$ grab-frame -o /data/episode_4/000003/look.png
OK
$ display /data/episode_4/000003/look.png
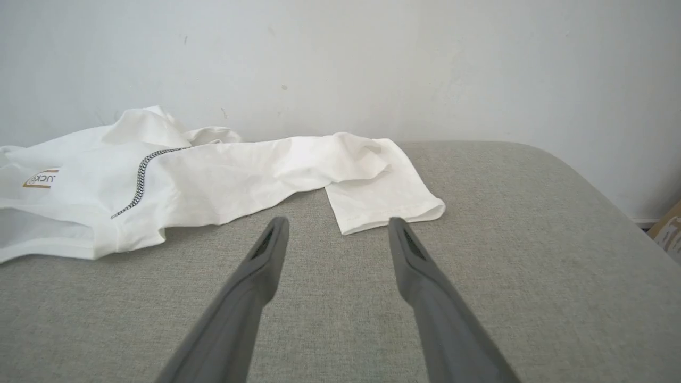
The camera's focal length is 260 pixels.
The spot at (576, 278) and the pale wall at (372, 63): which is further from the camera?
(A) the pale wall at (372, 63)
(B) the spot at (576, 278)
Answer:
A
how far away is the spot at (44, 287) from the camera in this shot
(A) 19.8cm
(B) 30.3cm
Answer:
A
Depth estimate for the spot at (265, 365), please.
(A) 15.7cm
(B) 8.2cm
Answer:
A
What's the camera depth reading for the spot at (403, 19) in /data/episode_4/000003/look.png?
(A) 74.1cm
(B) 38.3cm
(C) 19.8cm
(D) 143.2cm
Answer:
B
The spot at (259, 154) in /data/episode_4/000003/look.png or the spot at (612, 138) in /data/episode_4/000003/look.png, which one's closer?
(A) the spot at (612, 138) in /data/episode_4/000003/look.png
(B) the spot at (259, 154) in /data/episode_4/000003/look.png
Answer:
B
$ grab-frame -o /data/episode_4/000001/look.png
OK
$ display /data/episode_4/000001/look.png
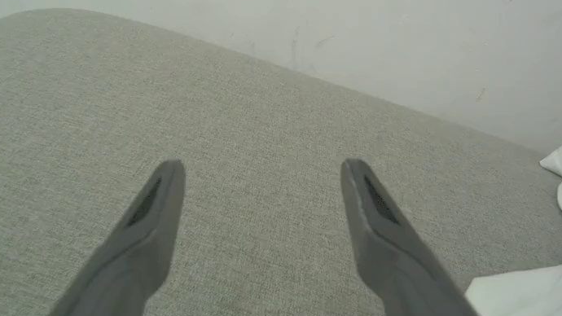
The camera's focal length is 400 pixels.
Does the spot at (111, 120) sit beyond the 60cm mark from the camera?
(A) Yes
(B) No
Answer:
B
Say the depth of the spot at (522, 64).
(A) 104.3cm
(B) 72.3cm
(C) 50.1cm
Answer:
C
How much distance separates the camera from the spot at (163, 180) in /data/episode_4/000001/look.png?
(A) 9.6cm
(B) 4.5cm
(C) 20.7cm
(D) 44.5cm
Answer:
A
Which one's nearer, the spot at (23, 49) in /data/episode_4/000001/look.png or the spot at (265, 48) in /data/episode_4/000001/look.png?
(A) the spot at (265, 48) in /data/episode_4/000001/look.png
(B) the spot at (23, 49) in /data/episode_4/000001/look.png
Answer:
B
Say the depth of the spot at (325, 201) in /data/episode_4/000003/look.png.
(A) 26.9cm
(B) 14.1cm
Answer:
A
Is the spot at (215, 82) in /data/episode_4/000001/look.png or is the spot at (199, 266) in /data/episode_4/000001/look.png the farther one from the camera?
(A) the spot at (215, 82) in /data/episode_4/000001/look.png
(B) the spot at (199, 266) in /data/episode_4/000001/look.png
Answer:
A
